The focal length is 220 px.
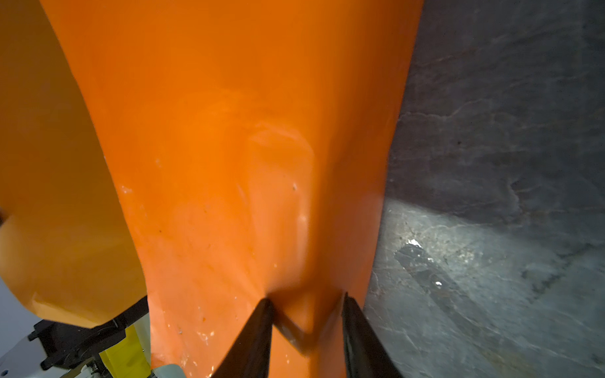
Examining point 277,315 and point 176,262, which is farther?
point 176,262

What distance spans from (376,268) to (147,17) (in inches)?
6.24

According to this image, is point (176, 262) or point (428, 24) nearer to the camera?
point (428, 24)

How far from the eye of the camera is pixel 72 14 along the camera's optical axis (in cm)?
8.8

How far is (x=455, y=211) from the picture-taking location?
0.11m

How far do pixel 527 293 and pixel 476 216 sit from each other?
0.04 metres

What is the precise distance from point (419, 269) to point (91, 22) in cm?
18.6

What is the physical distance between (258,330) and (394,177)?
95 millimetres

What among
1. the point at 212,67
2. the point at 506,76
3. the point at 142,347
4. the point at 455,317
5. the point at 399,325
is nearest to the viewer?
the point at 212,67

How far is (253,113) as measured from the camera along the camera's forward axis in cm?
6.1

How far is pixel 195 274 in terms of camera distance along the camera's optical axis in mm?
121

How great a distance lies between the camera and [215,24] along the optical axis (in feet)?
0.19

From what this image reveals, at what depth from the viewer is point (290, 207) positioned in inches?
2.71

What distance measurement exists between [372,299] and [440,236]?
0.219 feet

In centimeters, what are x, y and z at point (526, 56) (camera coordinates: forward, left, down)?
(8.0, -8.5, -4.7)

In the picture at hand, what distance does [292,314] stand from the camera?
8.2cm

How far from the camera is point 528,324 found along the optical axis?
0.11 meters

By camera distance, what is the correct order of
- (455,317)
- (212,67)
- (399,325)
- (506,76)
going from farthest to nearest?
(399,325)
(455,317)
(506,76)
(212,67)

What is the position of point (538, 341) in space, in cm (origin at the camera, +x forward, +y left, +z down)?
(10.7, -11.5, 7.0)

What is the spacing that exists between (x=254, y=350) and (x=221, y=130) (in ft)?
0.21

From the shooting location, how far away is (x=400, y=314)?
0.15 metres

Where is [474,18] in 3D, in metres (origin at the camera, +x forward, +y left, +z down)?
(0.085, -0.069, -0.064)
